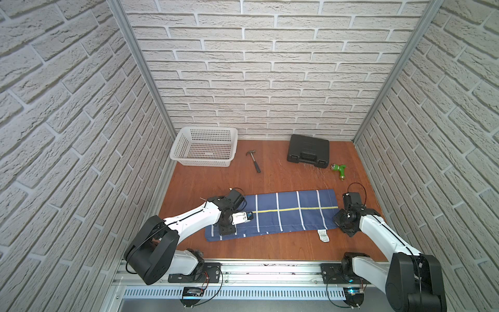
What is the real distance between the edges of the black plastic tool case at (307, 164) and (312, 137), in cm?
21.2
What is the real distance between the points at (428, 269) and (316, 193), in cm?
55.8
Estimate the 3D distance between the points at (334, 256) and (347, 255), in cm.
13.4
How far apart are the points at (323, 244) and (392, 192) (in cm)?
44.9
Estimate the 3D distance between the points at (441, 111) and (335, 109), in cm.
47.7
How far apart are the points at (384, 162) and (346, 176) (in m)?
0.198
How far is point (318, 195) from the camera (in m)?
0.962
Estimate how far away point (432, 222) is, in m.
0.721
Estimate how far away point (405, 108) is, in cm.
85.4
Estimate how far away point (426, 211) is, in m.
0.744
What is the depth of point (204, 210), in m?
0.568
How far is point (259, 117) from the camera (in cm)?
114.3
